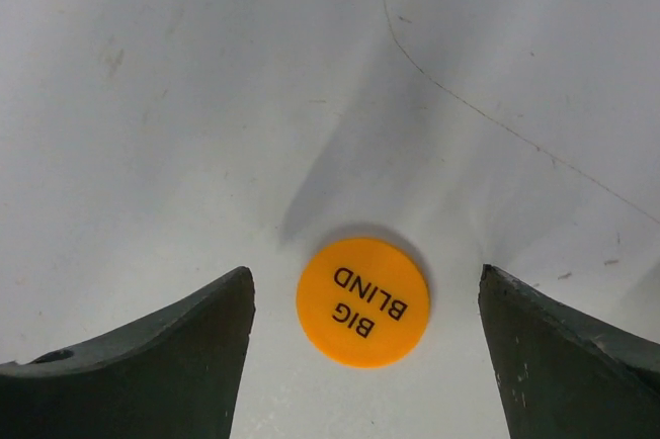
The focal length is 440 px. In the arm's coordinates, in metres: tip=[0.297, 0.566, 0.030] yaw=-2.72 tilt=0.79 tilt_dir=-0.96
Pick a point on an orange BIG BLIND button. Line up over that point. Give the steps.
Orange BIG BLIND button: pixel (361, 285)
Going straight down, the gripper lands at: (368, 270)
Error right in the picture ≈ -0.002 m
Error up in the picture ≈ -0.005 m
Picture right, in the arm's axes = (cos(yaw), sin(yaw)) = (cos(-2.72), sin(-2.72)) = (-0.912, -0.409)
Picture up, in the arm's axes = (-sin(yaw), cos(yaw)) = (0.409, -0.912)
Move = error right · picture right + error up · picture up = -0.002 · (-0.912, -0.409) + (-0.005) · (0.409, -0.912) = (0.000, 0.005) m
New position = tip + move = (0.297, 0.566) + (0.000, 0.005) = (0.297, 0.571) m
Distance to move = √(0.000² + 0.005²) = 0.005 m
Already lined up (within 0.02 m)? 0.005 < 0.02, so yes
